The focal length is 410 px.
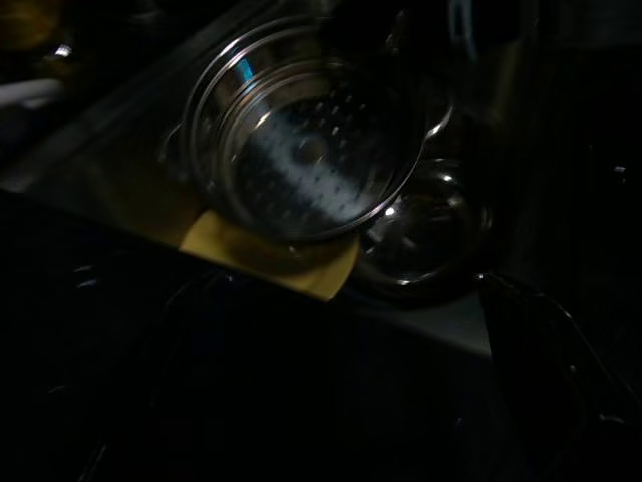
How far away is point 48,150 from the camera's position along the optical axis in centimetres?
32.6

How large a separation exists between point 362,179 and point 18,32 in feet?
1.06

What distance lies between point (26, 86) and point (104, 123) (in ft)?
0.27

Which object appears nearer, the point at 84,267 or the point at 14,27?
the point at 84,267

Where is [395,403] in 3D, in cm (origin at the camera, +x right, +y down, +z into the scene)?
(2.7, 6.2, 15.1)

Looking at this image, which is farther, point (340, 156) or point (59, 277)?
point (340, 156)

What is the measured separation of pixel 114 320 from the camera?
191 millimetres

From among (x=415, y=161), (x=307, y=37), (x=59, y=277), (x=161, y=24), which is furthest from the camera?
(x=161, y=24)

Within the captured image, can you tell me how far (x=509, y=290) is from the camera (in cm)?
9.1

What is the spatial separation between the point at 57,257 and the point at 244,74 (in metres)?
0.22

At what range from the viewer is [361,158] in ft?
1.04

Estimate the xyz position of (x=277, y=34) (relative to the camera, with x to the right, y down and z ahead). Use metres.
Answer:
(-0.040, -0.172, 0.343)

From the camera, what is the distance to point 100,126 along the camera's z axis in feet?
1.18

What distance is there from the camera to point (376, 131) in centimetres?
31.8

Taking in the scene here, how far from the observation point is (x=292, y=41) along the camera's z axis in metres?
0.35

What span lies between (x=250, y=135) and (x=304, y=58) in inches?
3.20

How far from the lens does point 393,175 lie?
284mm

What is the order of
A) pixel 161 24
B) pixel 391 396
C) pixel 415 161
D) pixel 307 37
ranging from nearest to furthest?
pixel 391 396, pixel 415 161, pixel 307 37, pixel 161 24

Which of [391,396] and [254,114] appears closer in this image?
[391,396]

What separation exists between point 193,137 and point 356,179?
146mm

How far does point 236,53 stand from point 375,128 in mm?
141

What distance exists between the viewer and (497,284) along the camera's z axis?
0.10m

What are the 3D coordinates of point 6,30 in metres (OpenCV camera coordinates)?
(-0.269, -0.174, 0.343)
